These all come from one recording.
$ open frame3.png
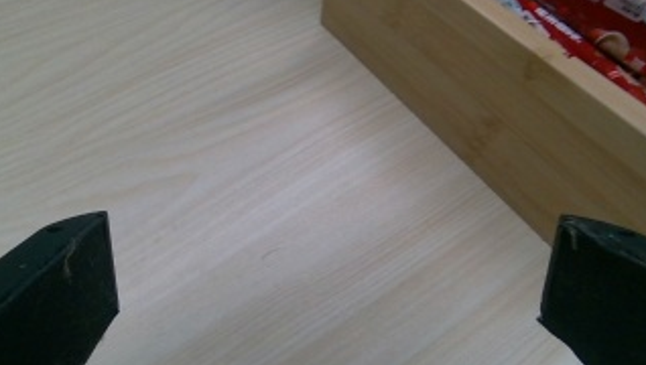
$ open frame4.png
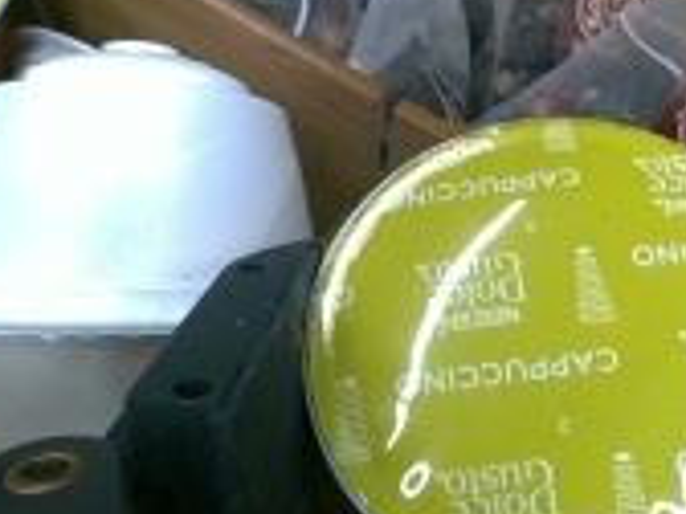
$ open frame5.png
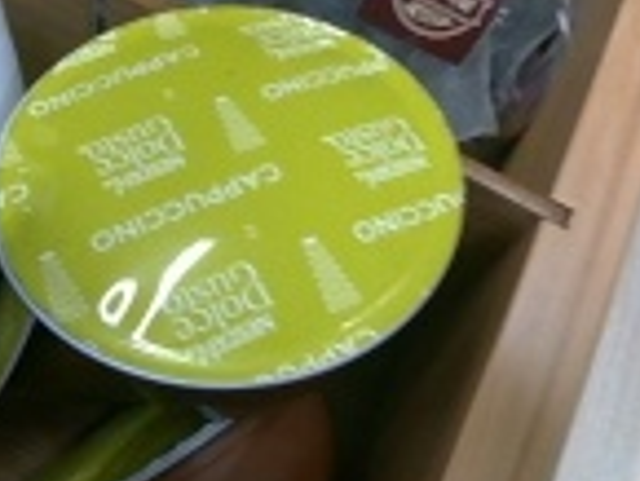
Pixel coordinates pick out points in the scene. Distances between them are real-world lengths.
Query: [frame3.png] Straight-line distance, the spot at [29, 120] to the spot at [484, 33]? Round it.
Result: Estimated: 24 centimetres.
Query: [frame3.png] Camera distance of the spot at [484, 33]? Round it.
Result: It's roughly 20 centimetres from the lens.
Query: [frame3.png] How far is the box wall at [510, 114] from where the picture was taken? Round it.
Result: Close to 21 centimetres.
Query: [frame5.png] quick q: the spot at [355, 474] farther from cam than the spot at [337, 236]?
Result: Yep
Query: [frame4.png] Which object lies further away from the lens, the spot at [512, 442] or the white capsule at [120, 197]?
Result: The white capsule at [120, 197] is deeper.
